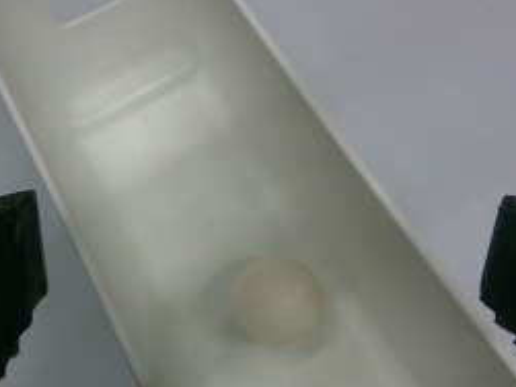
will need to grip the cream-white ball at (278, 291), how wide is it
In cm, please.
Side to side, the width of the cream-white ball at (278, 291) is about 4.4cm.

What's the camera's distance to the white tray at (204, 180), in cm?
From where the picture was taken, the white tray at (204, 180) is about 24.7cm away.

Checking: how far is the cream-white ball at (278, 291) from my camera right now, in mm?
The distance from the camera to the cream-white ball at (278, 291) is 221mm.

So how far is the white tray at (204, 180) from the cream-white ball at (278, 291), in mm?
In the real scene, the white tray at (204, 180) and the cream-white ball at (278, 291) are separated by 72mm, point to point.

